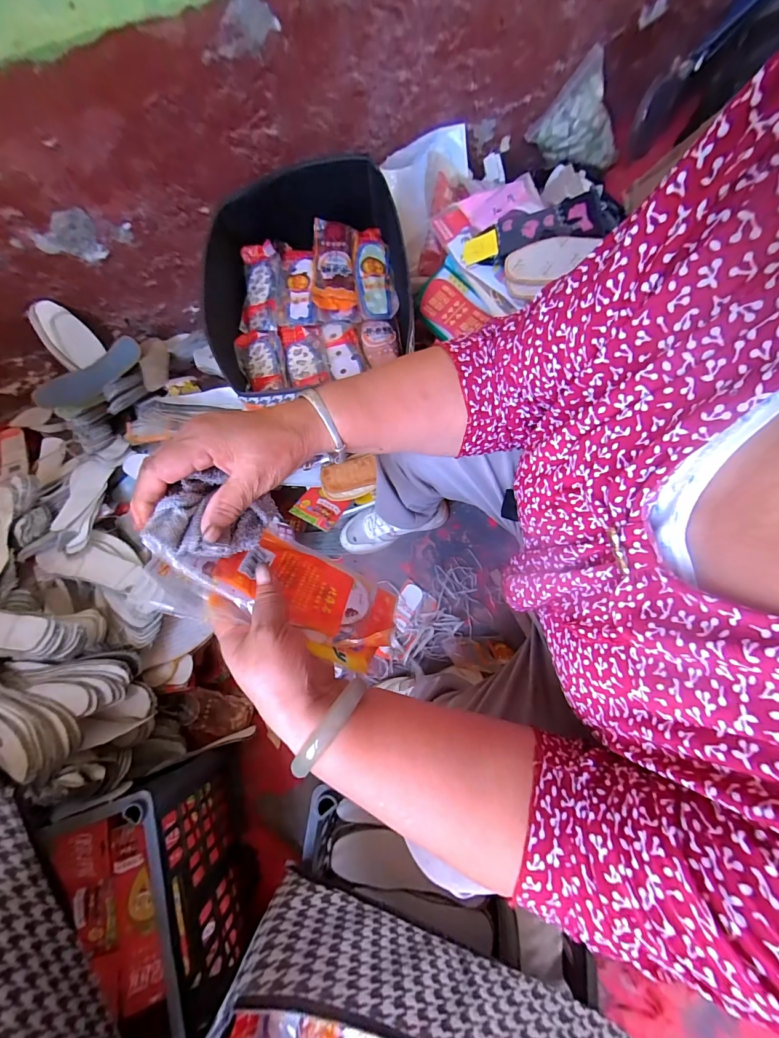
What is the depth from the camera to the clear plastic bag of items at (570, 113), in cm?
99.0
